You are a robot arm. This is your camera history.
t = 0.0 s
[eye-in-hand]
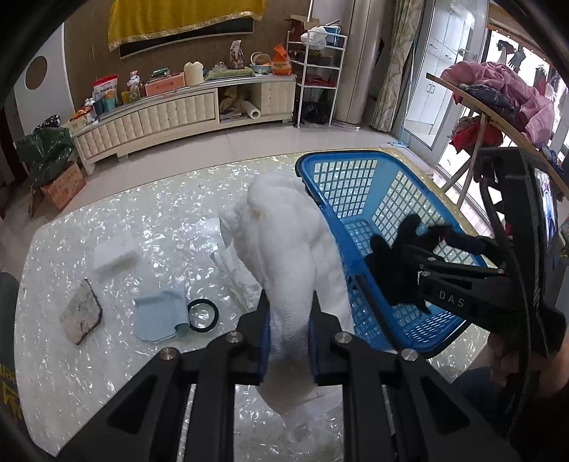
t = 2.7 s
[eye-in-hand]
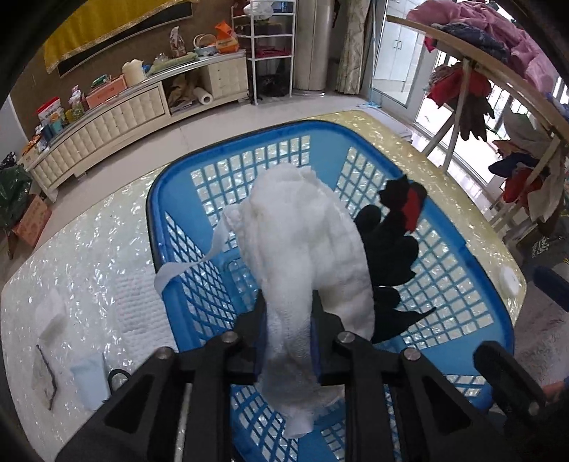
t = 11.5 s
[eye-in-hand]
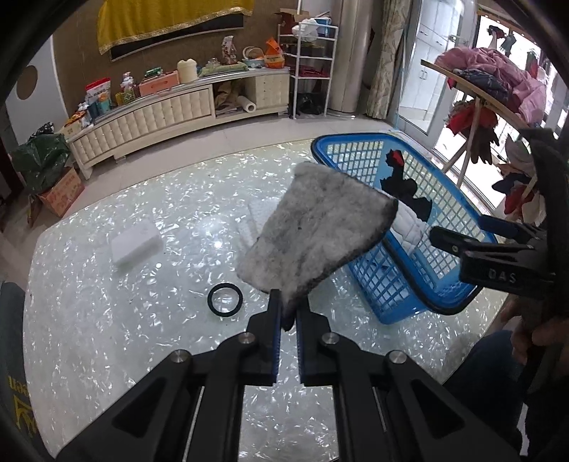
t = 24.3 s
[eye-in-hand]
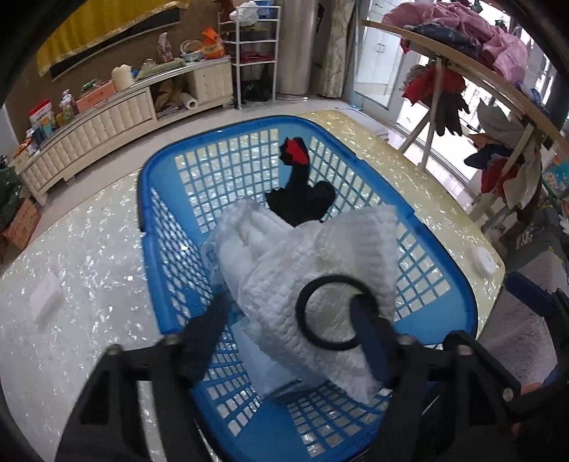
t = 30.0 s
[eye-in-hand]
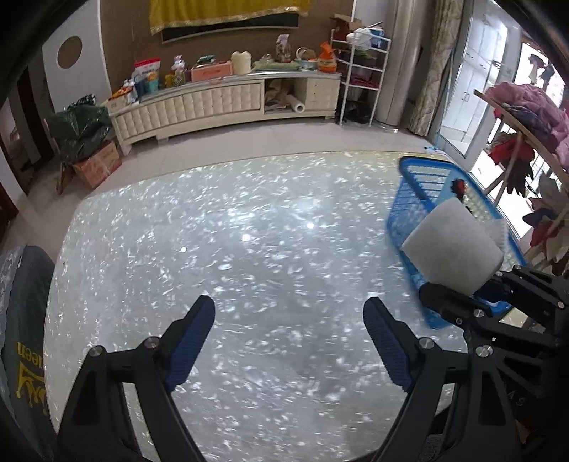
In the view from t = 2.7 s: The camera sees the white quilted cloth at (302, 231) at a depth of 114 mm.
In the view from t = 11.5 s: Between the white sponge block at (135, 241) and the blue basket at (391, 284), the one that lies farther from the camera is the white sponge block.
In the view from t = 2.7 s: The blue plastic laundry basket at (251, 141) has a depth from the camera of 164 mm.
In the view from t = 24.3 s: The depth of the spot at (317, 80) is 1523 mm.
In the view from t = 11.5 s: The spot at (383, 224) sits 90 mm from the camera.
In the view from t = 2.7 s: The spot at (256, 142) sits 166 mm from the camera.
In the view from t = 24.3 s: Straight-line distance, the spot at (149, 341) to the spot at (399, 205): 285 mm.
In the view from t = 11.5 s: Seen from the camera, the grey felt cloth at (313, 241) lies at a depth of 118 mm.
